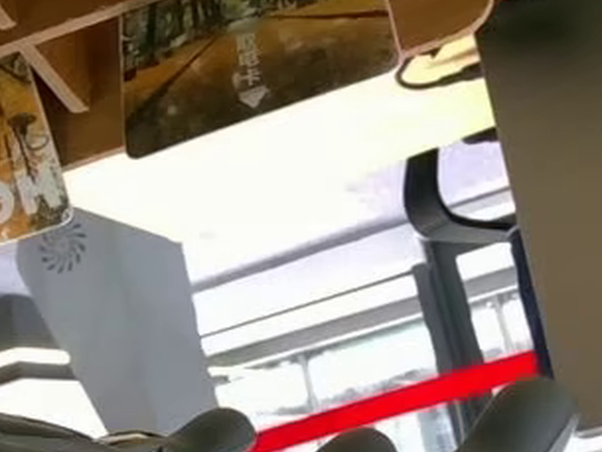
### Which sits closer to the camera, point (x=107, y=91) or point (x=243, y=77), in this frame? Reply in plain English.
It looks like point (x=243, y=77) is nearer.

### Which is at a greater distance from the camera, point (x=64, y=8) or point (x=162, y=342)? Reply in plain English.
That would be point (x=162, y=342).

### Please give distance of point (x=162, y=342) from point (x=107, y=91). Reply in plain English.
Somewhere around 1340 millimetres.

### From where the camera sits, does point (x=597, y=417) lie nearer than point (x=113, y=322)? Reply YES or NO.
YES

